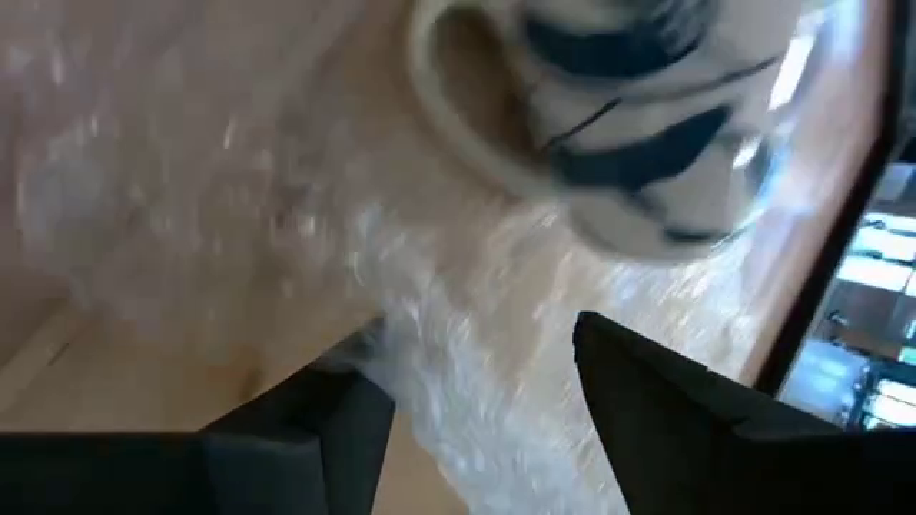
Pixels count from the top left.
What lateral offset do the fingertips have to make up to be aligned with the mug @ (616, 129)?
A) left: 3.2 centimetres B) right: 3.2 centimetres
B) right: 3.2 centimetres
Is the mug @ (616, 129) higher or lower than the gripper's aim point in the wrist camera, and by what distance?
A) down: 4.5 centimetres B) up: 4.5 centimetres
B) up: 4.5 centimetres
Along the gripper's forward direction, how far do the fingertips have left to the mug @ (616, 129)?
A) 3.1 centimetres B) 1.9 centimetres C) 5.0 centimetres
A) 3.1 centimetres
